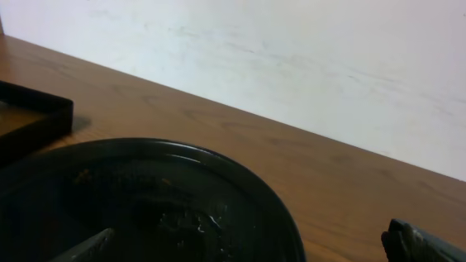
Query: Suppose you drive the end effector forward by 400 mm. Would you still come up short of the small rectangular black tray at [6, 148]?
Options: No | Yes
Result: No
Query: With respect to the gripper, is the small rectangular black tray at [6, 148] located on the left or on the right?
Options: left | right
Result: left
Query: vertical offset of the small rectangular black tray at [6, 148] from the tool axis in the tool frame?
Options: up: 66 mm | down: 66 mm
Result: down: 66 mm
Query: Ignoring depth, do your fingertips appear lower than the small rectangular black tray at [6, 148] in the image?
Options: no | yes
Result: yes
